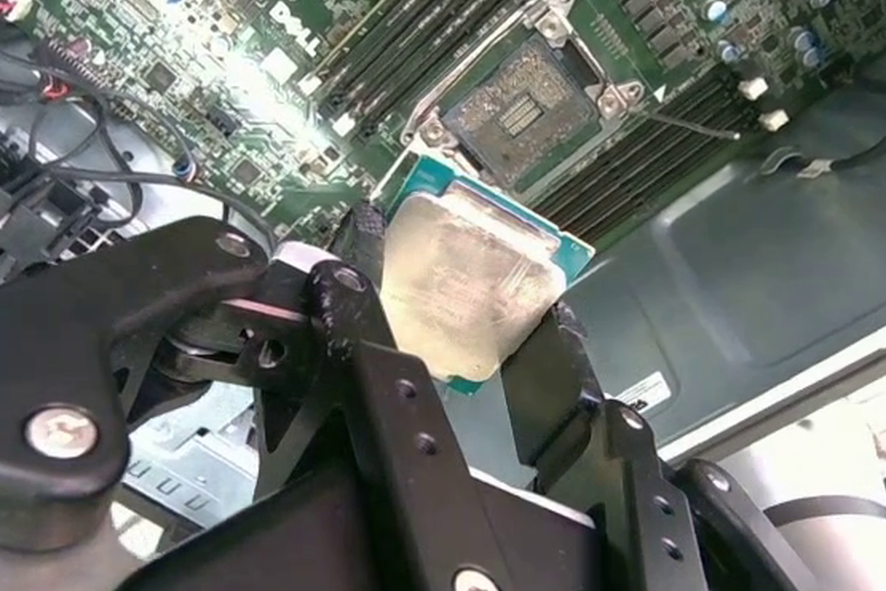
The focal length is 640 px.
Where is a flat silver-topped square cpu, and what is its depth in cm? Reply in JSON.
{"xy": [468, 283], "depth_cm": 14.3}
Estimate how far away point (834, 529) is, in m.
0.345
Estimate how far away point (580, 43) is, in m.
0.282
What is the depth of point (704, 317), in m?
0.270
